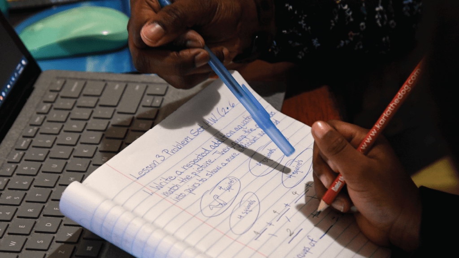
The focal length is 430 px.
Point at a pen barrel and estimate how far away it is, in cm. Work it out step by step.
Position in the image: (251, 105)
Opposite edges: (204, 46), (291, 153)
Span in pixels = sqrt((291 - 204)^2 + (153 - 46)^2) = 138 px
Physical span: about 12.4 cm
Depth = focal length * physical span / span in pixels = 430 * 12.4 / 138 = 38.6 cm
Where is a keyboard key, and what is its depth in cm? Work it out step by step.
Position in the image: (131, 98)
Opposite edges: (122, 112), (140, 84)
Span in pixels = sqrt((140 - 122)^2 + (112 - 84)^2) = 33 px
Physical span: about 3.4 cm
Depth = focal length * physical span / span in pixels = 430 * 3.4 / 33 = 44.3 cm
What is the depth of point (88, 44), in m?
0.530
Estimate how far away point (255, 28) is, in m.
0.480
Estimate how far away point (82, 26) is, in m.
0.528
